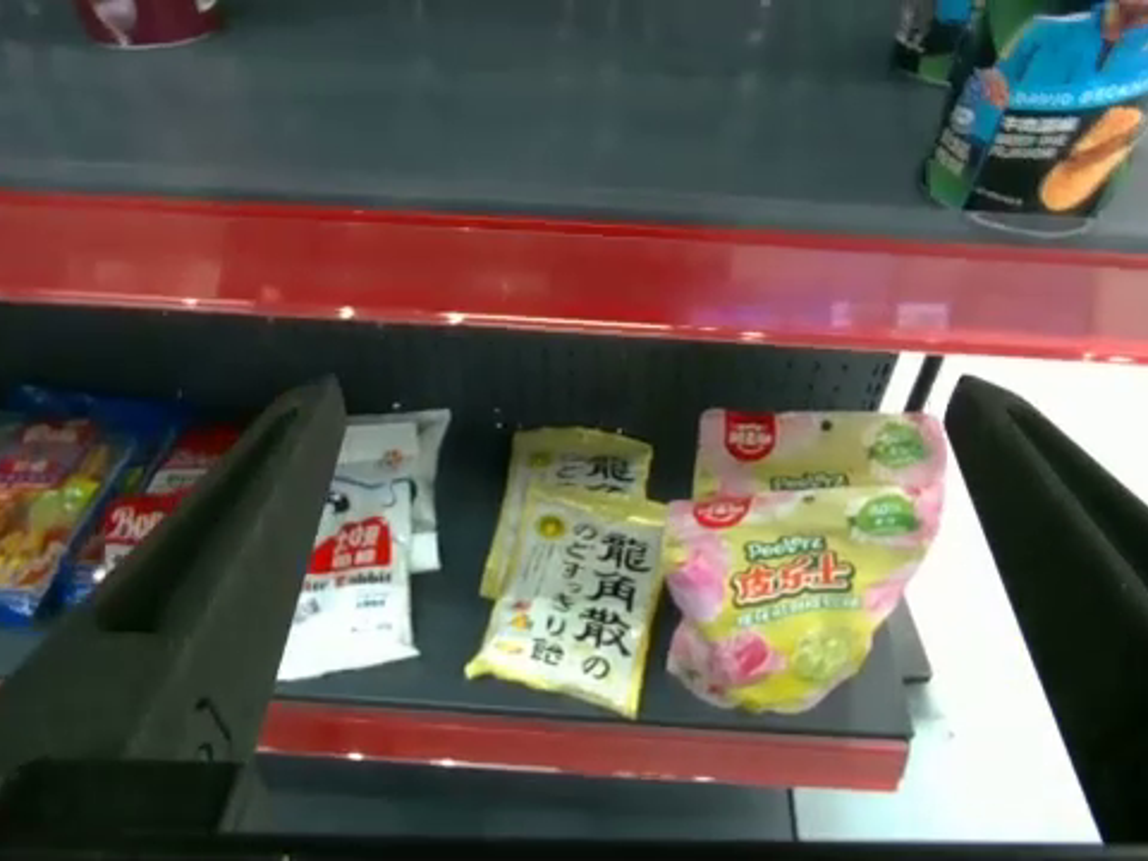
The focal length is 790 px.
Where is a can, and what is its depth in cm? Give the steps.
Pixel: (1070, 63)
Opposite edges: (961, 52), (1143, 130)
Span in the image = √((1143 - 961)² + (130 - 52)²) = 198 px
Actual span ≈ 6.4 cm
Distance from the camera = focal length · actual span / span in the image = 790 · 6.4 / 198 = 25.5 cm
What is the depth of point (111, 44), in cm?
39.1
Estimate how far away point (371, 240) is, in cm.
28.0
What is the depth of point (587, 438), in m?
0.76
